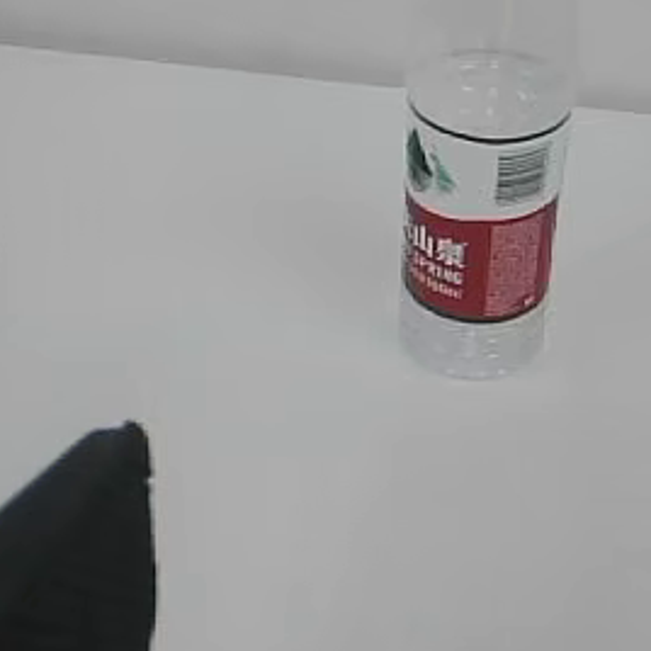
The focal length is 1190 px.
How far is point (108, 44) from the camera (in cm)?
71.7
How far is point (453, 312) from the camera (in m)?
0.477
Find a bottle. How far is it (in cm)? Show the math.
Position in the image: (496, 61)
Endpoints: (408, 92), (570, 114)
Apparent span = sqrt((570 - 408)**2 + (114 - 92)**2) = 163 px
Actual span ~ 5.9 cm
Depth = focal length * actual span / apparent span = 1190 * 5.9 / 163 = 43.1 cm
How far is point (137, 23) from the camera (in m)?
0.707
